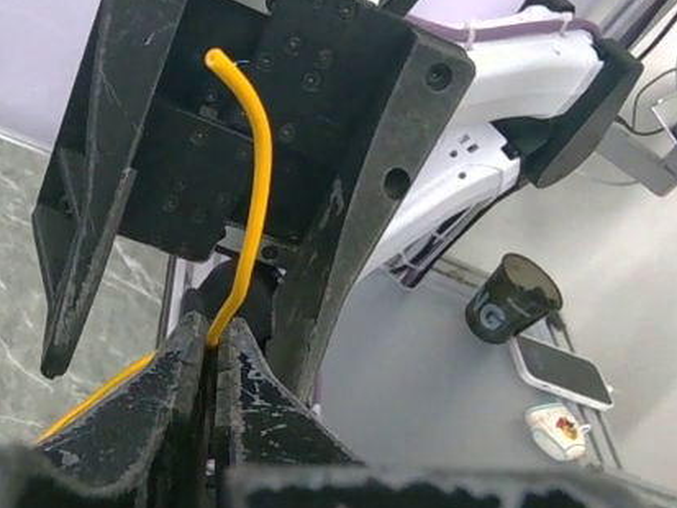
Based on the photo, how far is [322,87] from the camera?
0.680ft

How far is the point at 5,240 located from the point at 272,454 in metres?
0.600

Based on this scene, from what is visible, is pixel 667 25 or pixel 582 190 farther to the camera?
pixel 582 190

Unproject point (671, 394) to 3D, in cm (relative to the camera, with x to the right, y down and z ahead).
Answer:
(64.7, 27.5, 148.2)

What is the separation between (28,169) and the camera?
2.218ft

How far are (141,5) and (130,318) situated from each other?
48.1 centimetres

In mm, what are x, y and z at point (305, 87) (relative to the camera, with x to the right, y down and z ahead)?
(-10, -49, 206)

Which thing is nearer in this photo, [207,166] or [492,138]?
[207,166]

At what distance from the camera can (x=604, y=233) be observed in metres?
1.168

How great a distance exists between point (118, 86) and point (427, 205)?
0.376 metres

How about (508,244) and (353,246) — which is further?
(508,244)

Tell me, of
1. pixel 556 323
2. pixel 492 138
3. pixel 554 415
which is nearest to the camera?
pixel 492 138

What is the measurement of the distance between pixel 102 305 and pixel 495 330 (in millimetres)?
481

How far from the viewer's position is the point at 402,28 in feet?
0.664

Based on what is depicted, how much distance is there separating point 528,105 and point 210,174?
33.8 cm

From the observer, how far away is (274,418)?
90 mm

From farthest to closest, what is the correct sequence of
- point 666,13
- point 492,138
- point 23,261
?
1. point 666,13
2. point 23,261
3. point 492,138

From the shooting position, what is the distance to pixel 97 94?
17.5 cm

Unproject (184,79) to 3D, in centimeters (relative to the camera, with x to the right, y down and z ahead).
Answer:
(-4.4, -5.0, 19.8)

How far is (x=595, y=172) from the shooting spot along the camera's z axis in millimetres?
1072

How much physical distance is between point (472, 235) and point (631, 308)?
405 mm

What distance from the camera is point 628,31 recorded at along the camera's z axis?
2.351 feet

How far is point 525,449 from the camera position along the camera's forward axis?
0.799m
